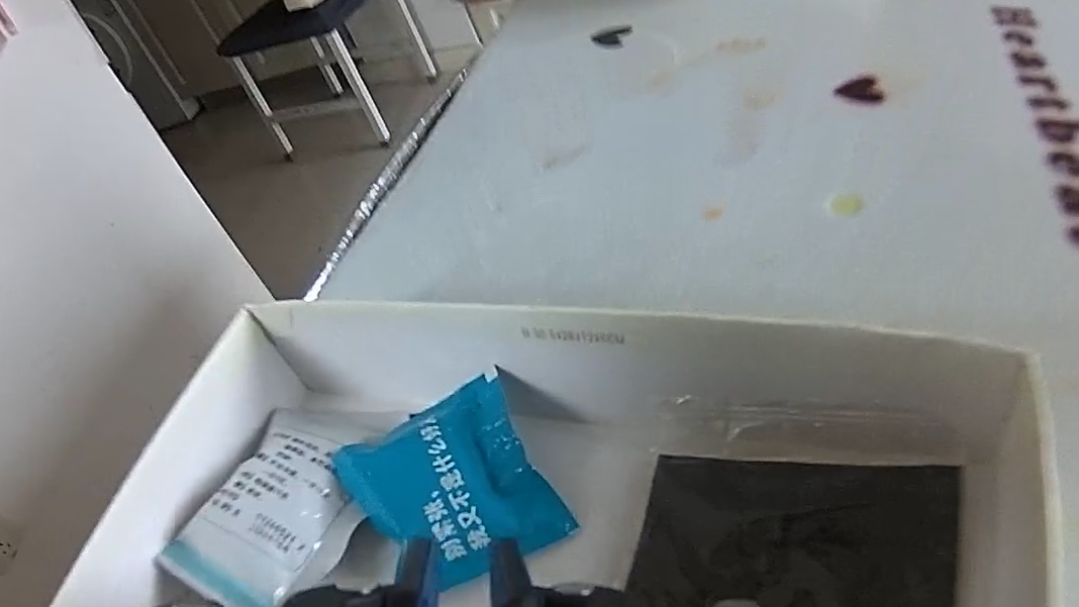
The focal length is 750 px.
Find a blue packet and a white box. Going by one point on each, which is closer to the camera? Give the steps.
Blue packet: pixel (454, 481), depth ≈ 22.9 cm
White box: pixel (1040, 475), depth ≈ 13.6 cm
Compare the depths: 13.6 < 22.9
Closer: white box
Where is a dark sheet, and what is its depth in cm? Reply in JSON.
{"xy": [803, 557], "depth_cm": 18.7}
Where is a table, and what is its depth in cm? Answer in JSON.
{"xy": [754, 173], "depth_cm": 31.0}
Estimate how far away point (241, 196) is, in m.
2.111
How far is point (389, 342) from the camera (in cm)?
26.6
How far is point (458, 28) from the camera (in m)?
2.027
